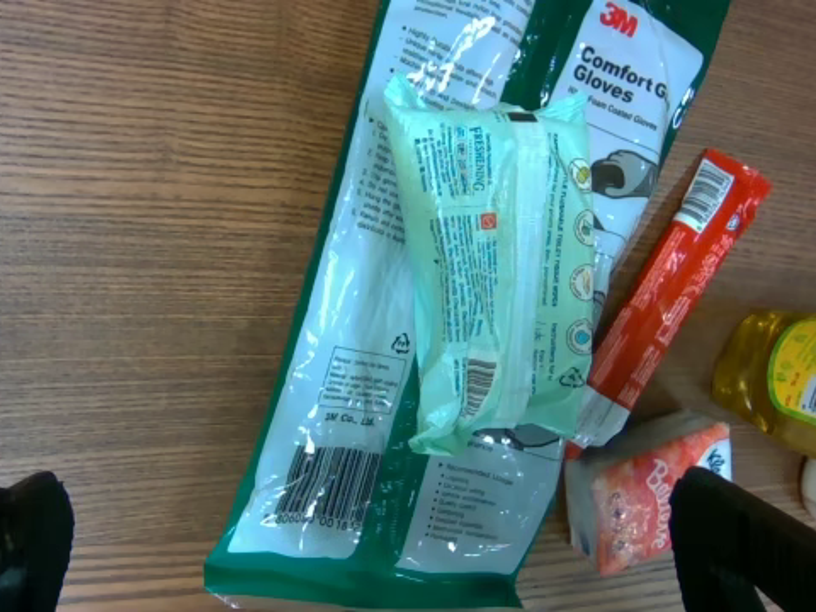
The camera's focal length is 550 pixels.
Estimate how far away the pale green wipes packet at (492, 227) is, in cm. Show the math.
True span ≈ 11.0 cm
Edge pixels: (486, 111), (504, 426)
Apparent span = √((504 − 486)² + (426 − 111)²) = 316 px
Distance = focal length × true span / apparent span = 550 × 11.0 / 316 = 19.1 cm
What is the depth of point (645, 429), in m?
0.26
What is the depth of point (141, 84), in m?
0.18
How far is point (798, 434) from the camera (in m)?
0.24
